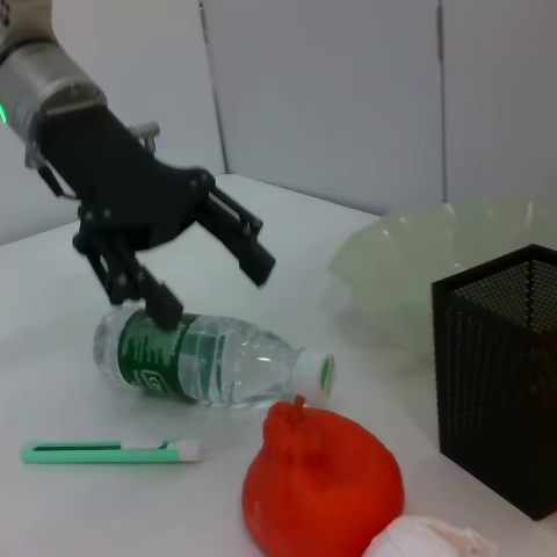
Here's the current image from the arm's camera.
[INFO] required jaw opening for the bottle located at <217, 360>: 62mm.
